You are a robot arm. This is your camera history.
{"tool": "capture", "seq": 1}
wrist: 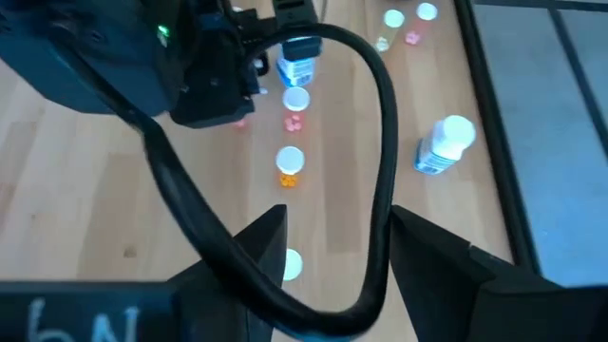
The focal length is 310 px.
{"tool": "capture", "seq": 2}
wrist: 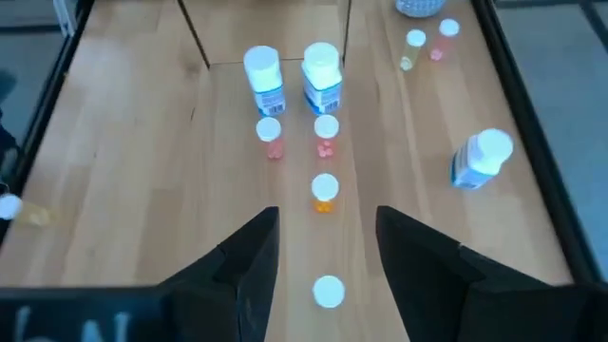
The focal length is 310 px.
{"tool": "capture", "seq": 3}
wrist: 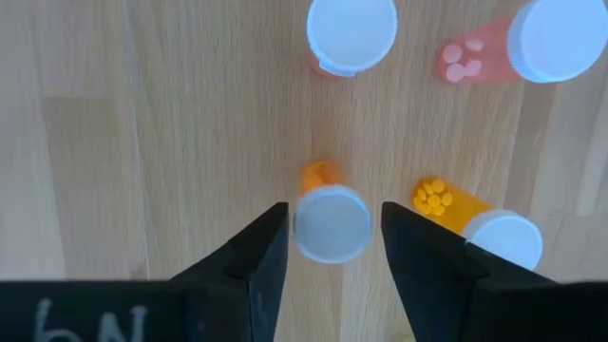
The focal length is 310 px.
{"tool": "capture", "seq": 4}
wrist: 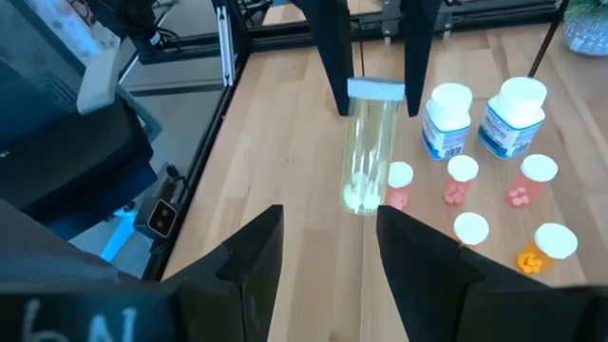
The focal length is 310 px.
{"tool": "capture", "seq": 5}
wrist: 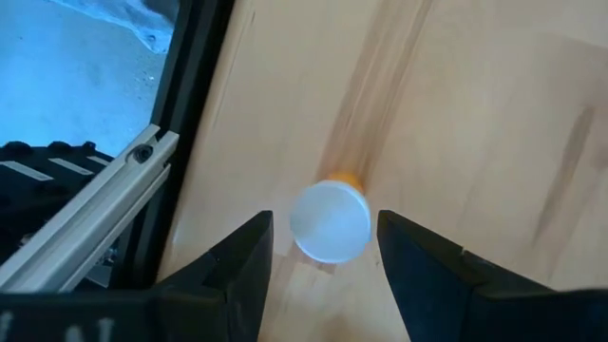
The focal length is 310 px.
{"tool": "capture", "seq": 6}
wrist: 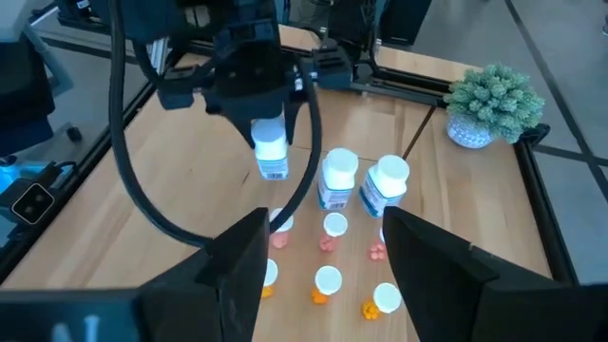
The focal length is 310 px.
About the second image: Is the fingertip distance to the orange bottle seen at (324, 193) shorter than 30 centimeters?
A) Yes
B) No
A
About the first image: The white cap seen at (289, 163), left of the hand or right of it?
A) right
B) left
B
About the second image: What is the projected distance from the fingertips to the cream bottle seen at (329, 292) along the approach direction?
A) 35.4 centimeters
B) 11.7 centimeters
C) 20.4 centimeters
B
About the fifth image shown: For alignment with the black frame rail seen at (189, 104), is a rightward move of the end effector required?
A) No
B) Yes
A
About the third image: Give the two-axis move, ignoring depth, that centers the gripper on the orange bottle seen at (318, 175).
left 0.3 centimeters, up 0.1 centimeters
